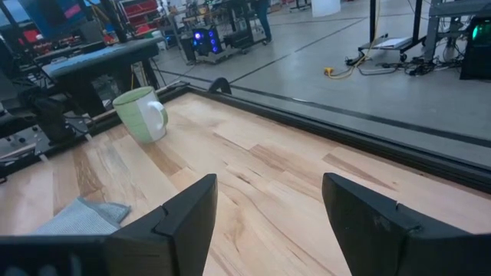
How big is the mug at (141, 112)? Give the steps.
Actual span ≈ 12.0 cm
Edge pixels: (129, 91), (157, 140)
Span in the image = √((157 − 129)² + (140 − 91)²) = 56 px
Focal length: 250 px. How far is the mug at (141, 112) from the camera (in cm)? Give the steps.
Distance = focal length × actual span / span in the image = 250 × 12.0 / 56 = 53.6 cm
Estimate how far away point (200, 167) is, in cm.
42.3
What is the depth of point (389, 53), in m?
3.046
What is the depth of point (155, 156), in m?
0.492
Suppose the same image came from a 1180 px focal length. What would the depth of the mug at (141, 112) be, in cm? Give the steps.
Distance = focal length × actual span / span in the image = 1180 × 12.0 / 56 = 252.9 cm
